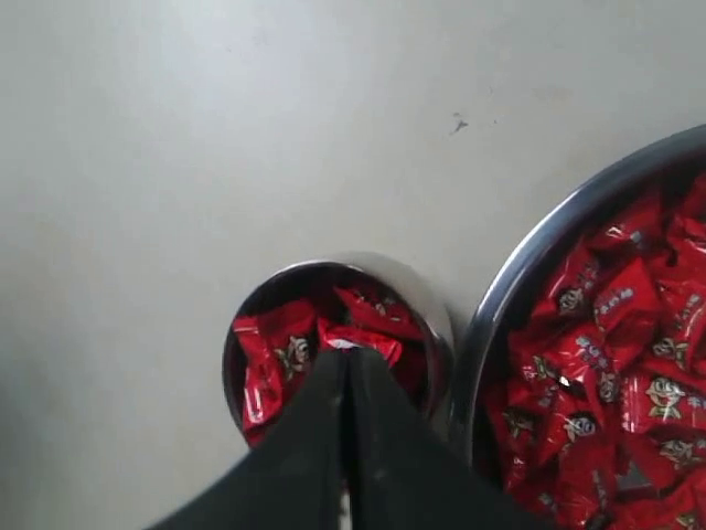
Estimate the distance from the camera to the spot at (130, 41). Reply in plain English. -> The camera is separated from the spot at (130, 41) by 11.1 inches.
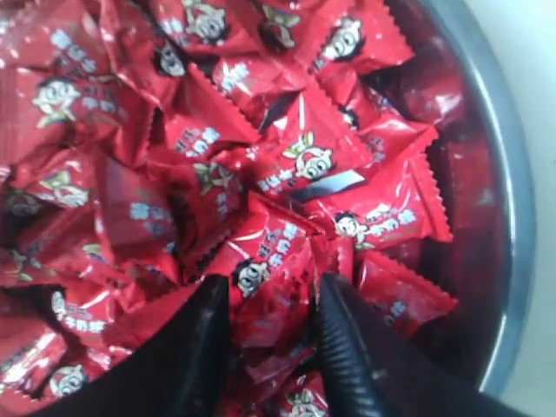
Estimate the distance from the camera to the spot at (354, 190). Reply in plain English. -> The camera is separated from the spot at (354, 190) by 5.5 inches.
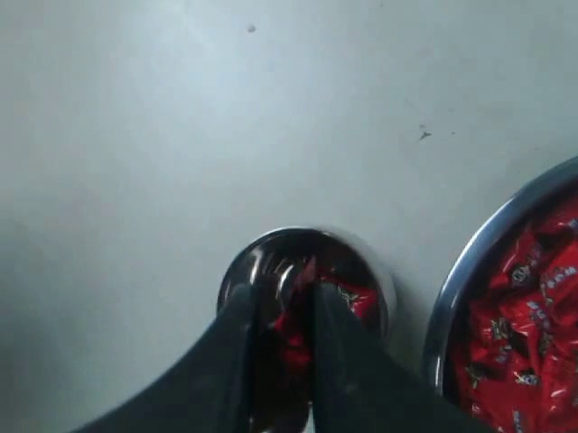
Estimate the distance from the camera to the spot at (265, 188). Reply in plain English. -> The camera is separated from the spot at (265, 188) by 10.6 inches.
